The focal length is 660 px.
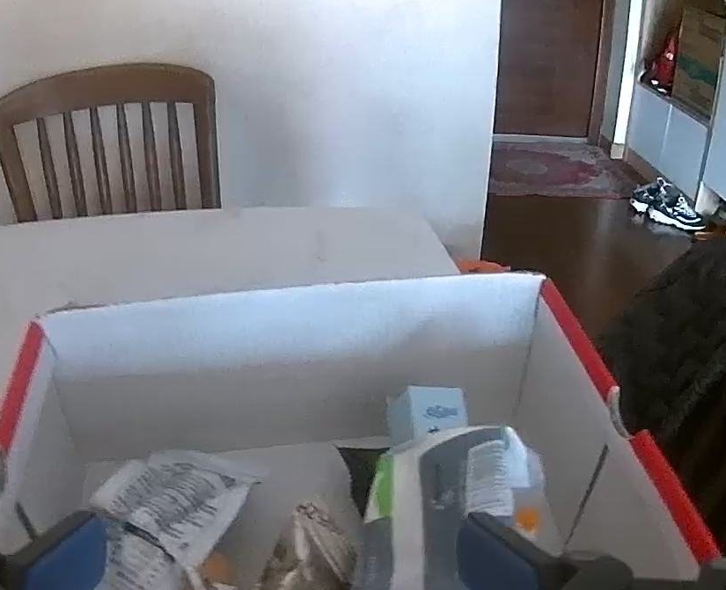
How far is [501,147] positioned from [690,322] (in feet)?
8.19

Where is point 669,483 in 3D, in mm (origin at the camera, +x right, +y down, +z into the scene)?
(124, 71, 234)

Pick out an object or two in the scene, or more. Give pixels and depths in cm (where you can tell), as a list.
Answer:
- grey-and-white pouch (441, 533): 24.1 cm
- wooden chair (106, 137): 122.8 cm
- small light-blue carton (428, 414)
- red cardboard box (282, 339): 35.0 cm
- crumpled beige wrapper (309, 559): 25.5 cm
- white printed packet (168, 498): 28.6 cm

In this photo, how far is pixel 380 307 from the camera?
13.82 inches

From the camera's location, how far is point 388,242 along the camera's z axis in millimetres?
615

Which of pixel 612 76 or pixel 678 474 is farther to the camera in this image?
pixel 612 76

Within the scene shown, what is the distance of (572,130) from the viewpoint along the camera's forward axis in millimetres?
3127

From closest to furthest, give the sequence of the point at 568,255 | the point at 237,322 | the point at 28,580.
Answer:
1. the point at 28,580
2. the point at 237,322
3. the point at 568,255

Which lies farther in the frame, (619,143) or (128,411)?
(619,143)

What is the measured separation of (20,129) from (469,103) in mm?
917

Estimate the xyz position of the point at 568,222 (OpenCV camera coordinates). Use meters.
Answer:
(0.794, -0.288, 2.435)

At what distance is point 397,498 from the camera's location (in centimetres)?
26.7

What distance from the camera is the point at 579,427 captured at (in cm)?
31.4

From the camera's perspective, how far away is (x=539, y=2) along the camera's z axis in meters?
2.76

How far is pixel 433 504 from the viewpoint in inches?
9.84

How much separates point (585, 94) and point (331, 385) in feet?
10.10

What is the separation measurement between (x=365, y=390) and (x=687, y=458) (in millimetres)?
470

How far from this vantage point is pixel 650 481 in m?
0.24
